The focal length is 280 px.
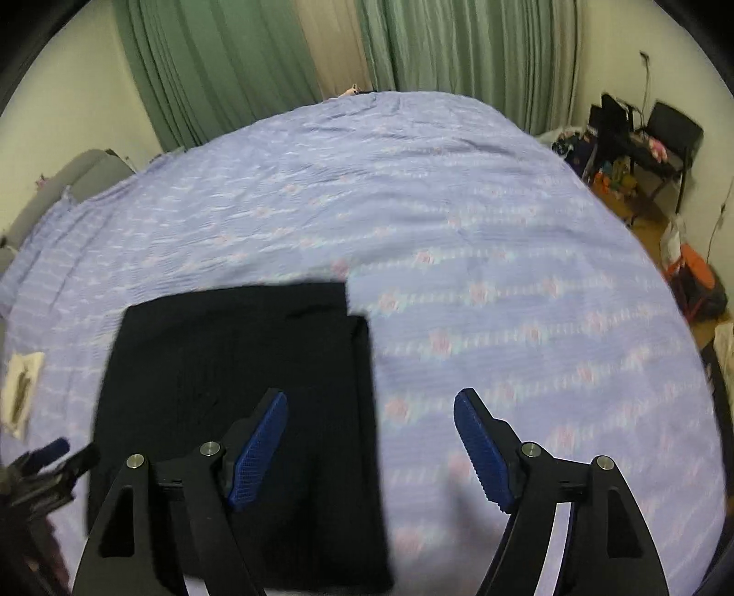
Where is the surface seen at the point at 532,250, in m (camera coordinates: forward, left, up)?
(0.278, -0.183, 0.075)

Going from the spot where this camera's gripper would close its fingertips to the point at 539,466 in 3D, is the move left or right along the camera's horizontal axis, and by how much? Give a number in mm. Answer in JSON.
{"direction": "right", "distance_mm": 48}

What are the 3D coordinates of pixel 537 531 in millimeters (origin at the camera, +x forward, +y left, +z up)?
(41, -38, -49)

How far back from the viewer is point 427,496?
0.158 meters

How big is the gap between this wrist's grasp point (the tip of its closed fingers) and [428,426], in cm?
8.2

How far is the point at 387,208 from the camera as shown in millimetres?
338

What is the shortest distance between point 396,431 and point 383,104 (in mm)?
963

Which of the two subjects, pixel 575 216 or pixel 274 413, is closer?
pixel 274 413

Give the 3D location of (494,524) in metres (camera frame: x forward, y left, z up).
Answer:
(0.139, -0.083, -0.140)

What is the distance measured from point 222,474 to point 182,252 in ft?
1.336

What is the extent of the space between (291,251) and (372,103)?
797 millimetres

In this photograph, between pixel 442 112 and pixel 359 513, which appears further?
pixel 442 112

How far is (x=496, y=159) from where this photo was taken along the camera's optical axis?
421mm

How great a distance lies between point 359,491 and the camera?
162 millimetres

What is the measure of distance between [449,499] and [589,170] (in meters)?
2.069

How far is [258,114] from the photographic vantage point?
1.500 meters

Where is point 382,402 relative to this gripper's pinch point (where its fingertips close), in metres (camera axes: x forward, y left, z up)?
(0.073, -0.007, -0.028)

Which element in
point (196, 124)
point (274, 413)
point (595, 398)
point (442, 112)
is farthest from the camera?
point (196, 124)

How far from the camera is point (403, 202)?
343 mm

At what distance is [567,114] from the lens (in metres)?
1.322

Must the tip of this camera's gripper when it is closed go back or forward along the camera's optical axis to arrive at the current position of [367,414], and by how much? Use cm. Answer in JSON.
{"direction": "forward", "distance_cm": 6.7}

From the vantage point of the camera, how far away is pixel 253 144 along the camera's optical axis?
622 millimetres

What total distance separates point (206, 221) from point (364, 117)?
0.528 meters

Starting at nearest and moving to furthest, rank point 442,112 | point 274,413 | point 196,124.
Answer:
1. point 274,413
2. point 442,112
3. point 196,124

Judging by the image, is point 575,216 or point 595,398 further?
point 575,216

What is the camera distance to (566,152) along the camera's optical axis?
1.282m

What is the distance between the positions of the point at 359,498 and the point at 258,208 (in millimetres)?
396
